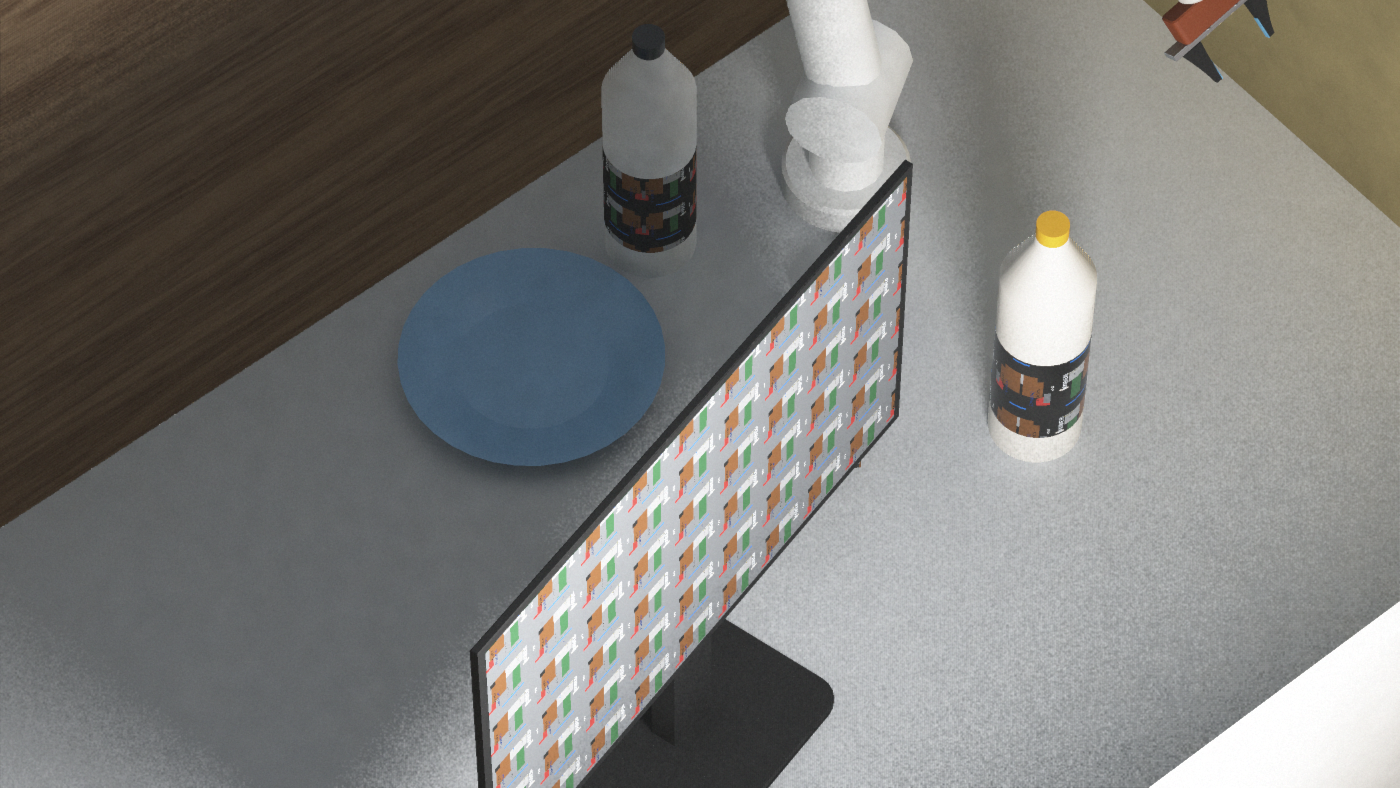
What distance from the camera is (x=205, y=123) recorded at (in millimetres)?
5088

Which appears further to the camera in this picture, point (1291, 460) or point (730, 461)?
point (1291, 460)

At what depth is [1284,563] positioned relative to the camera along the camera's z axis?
4.932 m

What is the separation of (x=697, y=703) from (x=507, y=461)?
32.5 cm

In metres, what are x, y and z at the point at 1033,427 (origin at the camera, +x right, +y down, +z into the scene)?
(0.307, 0.031, 4.950)

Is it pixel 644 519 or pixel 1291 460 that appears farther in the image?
pixel 1291 460

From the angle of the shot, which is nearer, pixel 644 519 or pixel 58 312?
pixel 644 519

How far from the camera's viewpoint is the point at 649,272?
5.111 m

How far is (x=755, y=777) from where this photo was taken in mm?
4788

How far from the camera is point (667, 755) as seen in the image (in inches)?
189.02

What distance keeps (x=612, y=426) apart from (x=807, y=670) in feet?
1.045

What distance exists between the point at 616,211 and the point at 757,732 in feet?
1.795

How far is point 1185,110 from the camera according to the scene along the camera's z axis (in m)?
5.235

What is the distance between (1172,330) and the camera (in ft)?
16.677

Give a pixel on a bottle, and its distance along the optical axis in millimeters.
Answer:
(649, 158), 4965 millimeters

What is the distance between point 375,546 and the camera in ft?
16.210

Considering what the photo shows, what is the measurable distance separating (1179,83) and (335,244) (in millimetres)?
859

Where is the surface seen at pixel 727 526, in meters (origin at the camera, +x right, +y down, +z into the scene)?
(0.024, 0.113, 4.599)
